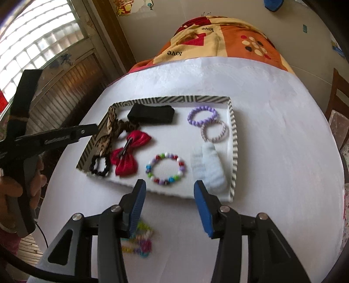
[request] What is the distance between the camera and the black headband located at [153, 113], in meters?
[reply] 0.301
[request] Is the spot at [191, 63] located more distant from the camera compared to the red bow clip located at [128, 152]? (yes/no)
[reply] yes
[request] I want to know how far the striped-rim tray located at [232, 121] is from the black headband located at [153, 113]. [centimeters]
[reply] 17.6
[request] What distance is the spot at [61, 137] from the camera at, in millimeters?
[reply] 110
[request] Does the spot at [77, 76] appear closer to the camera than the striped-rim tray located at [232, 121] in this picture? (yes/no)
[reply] no
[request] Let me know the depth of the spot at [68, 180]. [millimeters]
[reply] 293
